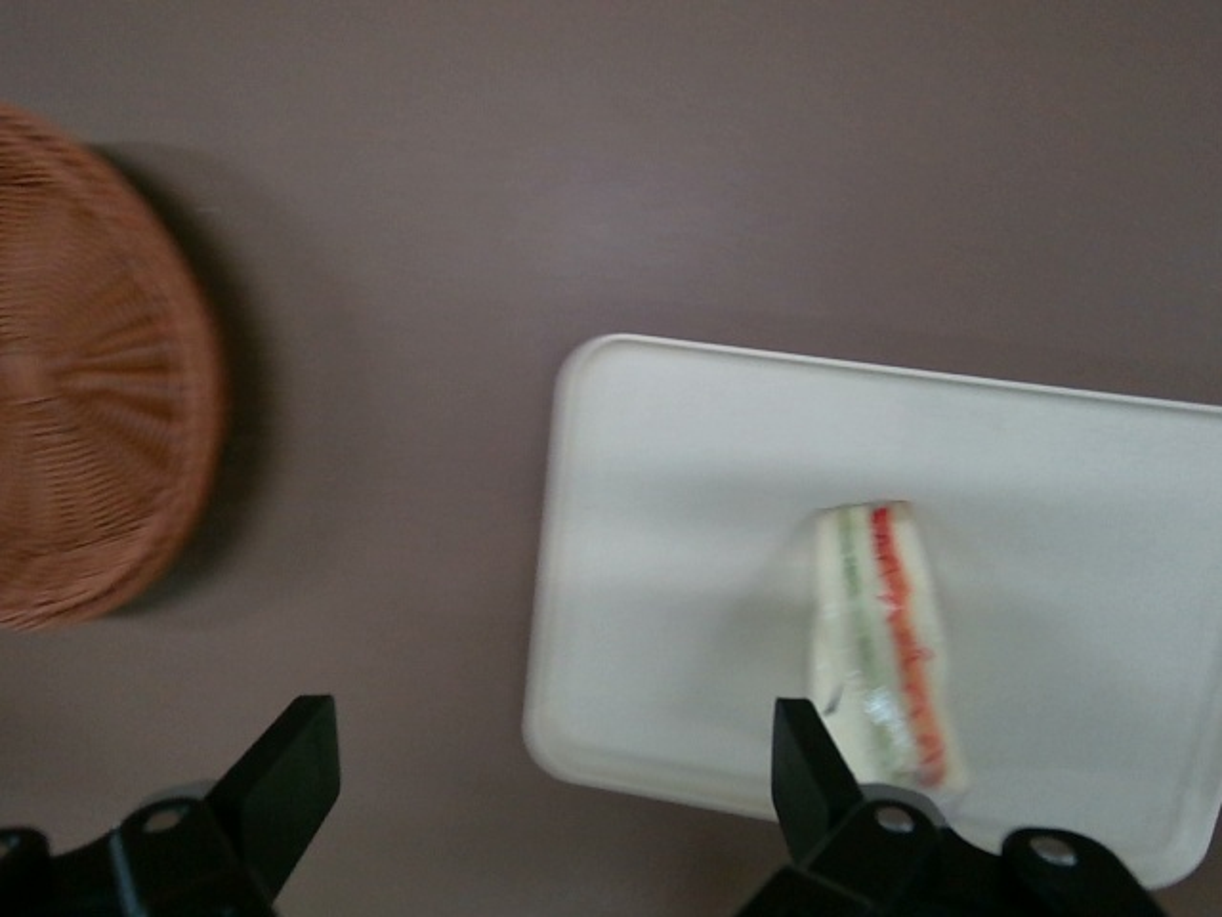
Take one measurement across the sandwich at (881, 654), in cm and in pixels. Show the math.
Actual span: about 6.9 cm
Edge pixels: (810, 665), (943, 645)
Span in pixels = sqrt((943 - 810)^2 + (665 - 645)^2) = 134 px
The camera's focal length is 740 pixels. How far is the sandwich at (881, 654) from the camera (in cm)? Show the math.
Depth = focal length * actual span / span in pixels = 740 * 6.9 / 134 = 38.1 cm
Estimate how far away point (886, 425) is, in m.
0.39
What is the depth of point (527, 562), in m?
0.43
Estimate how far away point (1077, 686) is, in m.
0.40
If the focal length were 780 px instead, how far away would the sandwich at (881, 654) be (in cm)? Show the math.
Depth = focal length * actual span / span in pixels = 780 * 6.9 / 134 = 40.2 cm
